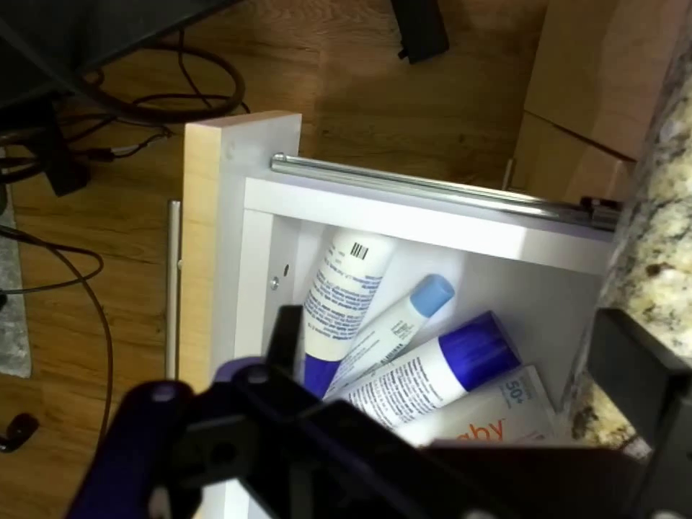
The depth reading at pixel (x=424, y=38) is 88 centimetres.
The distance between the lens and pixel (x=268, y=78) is 99 centimetres.
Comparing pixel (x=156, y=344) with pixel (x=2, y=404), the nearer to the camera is pixel (x=156, y=344).
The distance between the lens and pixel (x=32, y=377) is 137 centimetres.
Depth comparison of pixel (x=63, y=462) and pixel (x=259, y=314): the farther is pixel (x=63, y=462).
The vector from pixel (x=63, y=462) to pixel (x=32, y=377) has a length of 27 centimetres.
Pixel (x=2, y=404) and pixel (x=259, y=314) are 149 centimetres apart.
